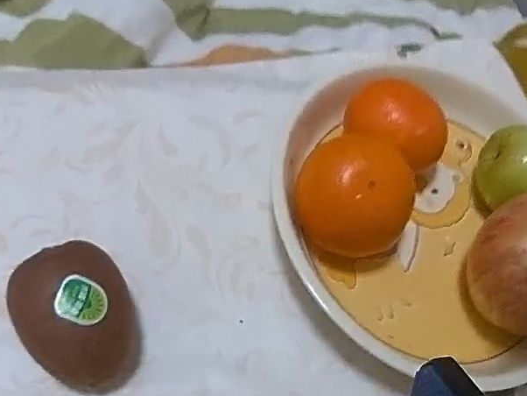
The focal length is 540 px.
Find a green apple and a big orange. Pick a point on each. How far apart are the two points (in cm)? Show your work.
Green apple: at (519, 159), depth: about 25.3 cm
Big orange: at (354, 191), depth: about 23.2 cm
Offset across the image: about 10.8 cm
Depth offset = 25.3 - 23.2 = 2.1 cm
Distance = sqrt(offset across the image^2 + depth offset^2) = sqrt(10.8^2 + 2.1^2) = 11.0 cm
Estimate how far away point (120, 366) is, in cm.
22.0
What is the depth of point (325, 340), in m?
0.249
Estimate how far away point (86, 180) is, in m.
0.289
